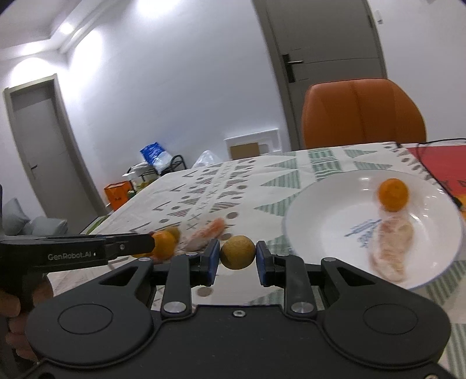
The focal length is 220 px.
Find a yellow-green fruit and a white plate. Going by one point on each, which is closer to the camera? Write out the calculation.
Yellow-green fruit: at (238, 250), depth ≈ 12.2 cm
White plate: at (322, 220), depth ≈ 25.3 cm
Compare the depths: 12.2 < 25.3
Answer: yellow-green fruit
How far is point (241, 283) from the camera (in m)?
0.213
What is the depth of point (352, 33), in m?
1.124
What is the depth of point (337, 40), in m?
1.193
